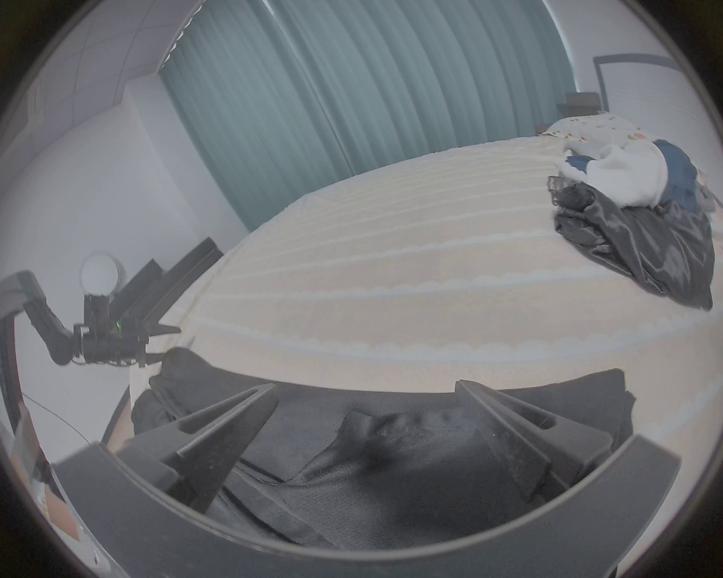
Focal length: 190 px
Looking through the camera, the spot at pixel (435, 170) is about 538 mm away.
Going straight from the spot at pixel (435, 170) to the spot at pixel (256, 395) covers 687 mm.
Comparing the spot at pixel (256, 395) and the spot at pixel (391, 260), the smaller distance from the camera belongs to the spot at pixel (256, 395).
